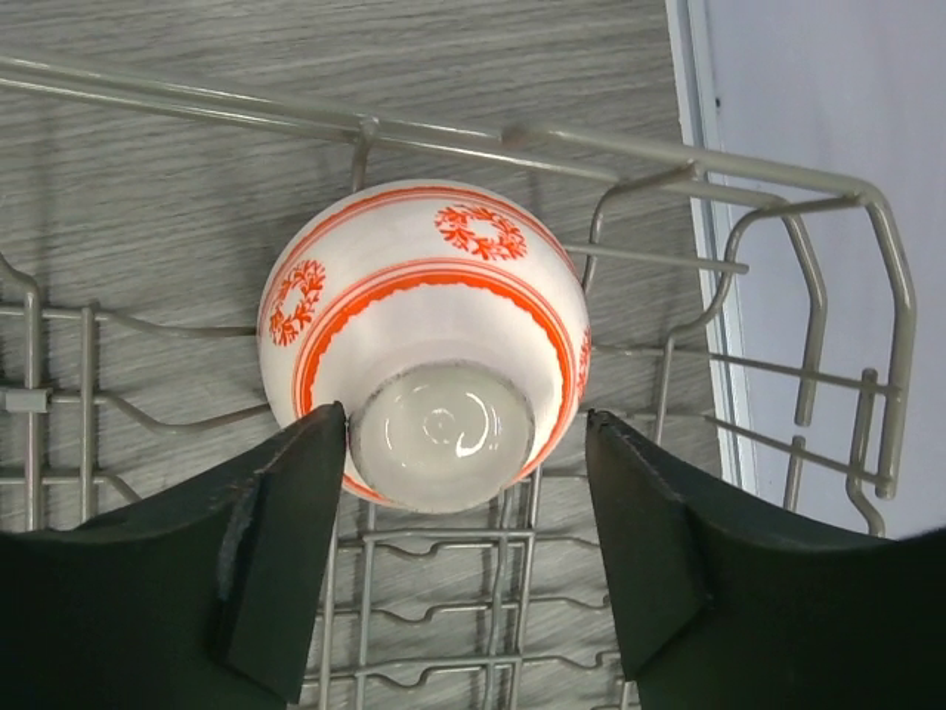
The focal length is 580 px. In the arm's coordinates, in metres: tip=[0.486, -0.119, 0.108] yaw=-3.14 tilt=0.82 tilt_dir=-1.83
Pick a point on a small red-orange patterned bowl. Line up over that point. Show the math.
Small red-orange patterned bowl: pixel (422, 306)
Spot straight below the gripper: (464, 424)
Error right in the picture ~ -0.011 m
Error up in the picture ~ 0.030 m
Picture right, in the arm's axes = (cos(yaw), sin(yaw)) = (cos(-3.14), sin(-3.14)) = (-1.000, -0.002)
Picture up, in the arm's axes = (-sin(yaw), cos(yaw)) = (0.002, -1.000)
Move = error right * picture right + error up * picture up = -0.011 * (-1.000, -0.002) + 0.030 * (0.002, -1.000) = (0.011, -0.030) m
Goal = tip + move = (0.486, -0.119) + (0.011, -0.030) = (0.497, -0.149) m
Distance to move = sqrt(0.011**2 + (-0.030)**2) = 0.032 m
Lined up before moving (within 0.02 m)? 0.032 >= 0.02, so no
